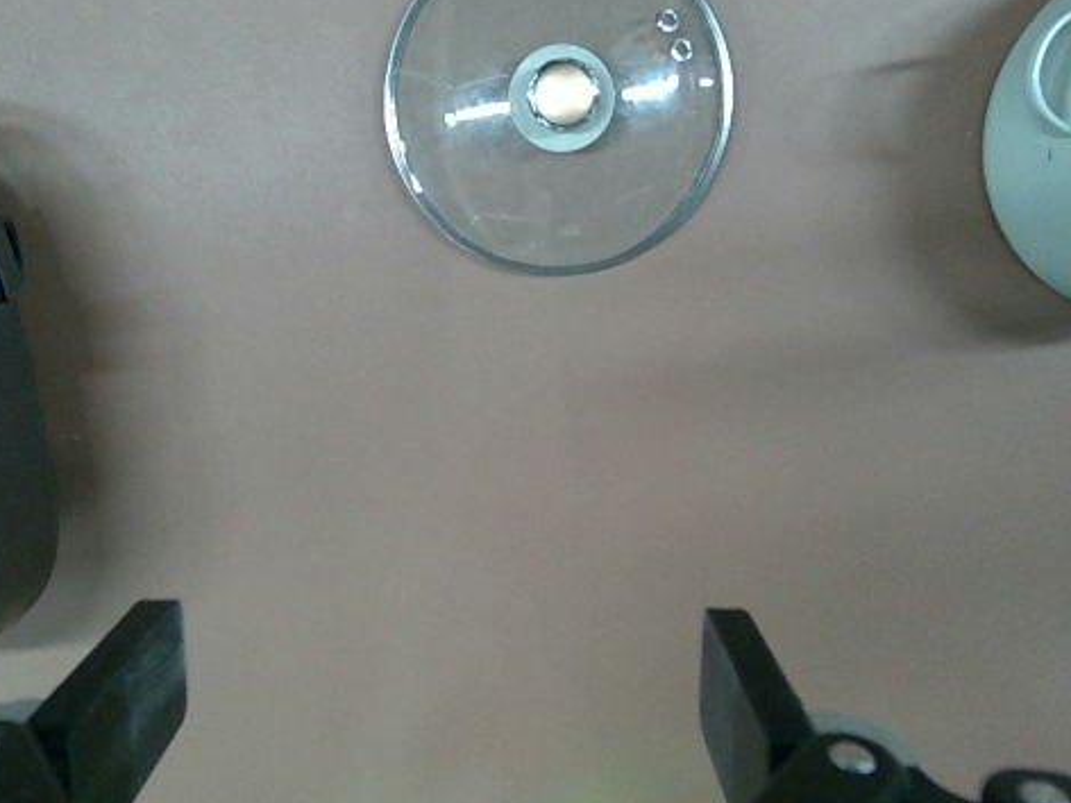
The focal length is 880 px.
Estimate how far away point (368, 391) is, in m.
0.650
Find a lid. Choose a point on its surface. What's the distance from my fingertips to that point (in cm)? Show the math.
Where the fingertips would meet: pixel (444, 655), depth: about 16.4 cm
Lid: pixel (468, 155), depth: about 62.1 cm
Ahead = object depth - fingertip depth = 62.1 - 16.4 = 45.7 cm
Right of the fingertips: about -1.1 cm
Down from the fingertips: about -18.0 cm
Distance = sqrt(ahead^2 + right^2 + down^2) = sqrt(45.7^2 + (-1.1)^2 + (-18.0)^2) = 49.1 cm
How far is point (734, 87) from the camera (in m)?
0.613
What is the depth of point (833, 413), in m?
0.652
